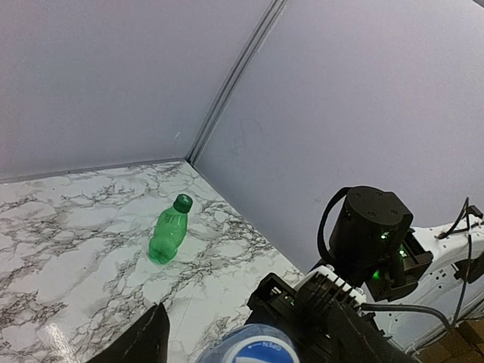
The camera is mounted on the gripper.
The camera defines the axes x forward, y left, z up. What's the position of the green bottle relative to it in cm?
(45.3, 14.7, -9.2)
